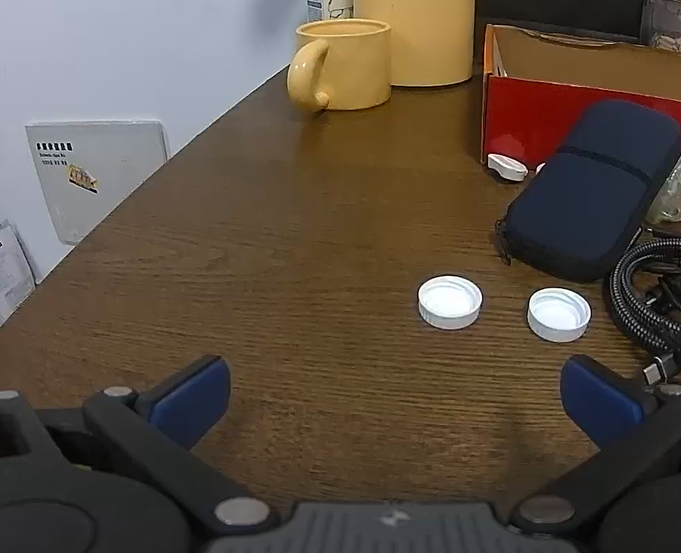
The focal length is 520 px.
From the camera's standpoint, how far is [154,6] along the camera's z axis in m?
0.819

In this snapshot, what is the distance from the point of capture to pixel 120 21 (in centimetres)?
85.1

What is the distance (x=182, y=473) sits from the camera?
72 millimetres

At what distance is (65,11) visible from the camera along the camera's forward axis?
2.832ft

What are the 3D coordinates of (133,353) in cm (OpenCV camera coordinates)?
(-10.1, 3.8, 23.7)

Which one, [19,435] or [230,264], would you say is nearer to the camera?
[19,435]

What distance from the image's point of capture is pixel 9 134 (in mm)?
1092

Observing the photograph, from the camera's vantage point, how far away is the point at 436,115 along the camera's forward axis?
1.534ft

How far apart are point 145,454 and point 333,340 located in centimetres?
16.4

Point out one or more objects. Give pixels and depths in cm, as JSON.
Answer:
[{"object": "table", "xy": [274, 212], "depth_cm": 33.5}]

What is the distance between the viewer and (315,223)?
0.321 m

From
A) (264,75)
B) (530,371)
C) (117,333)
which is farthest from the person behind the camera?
(264,75)

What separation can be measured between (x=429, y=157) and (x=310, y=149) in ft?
0.320

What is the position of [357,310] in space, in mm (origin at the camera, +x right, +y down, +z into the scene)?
(8, 16, 254)

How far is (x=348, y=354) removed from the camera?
0.755 ft

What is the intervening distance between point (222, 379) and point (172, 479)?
0.225 ft

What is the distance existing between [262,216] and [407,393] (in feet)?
0.559

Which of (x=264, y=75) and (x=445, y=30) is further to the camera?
(x=264, y=75)
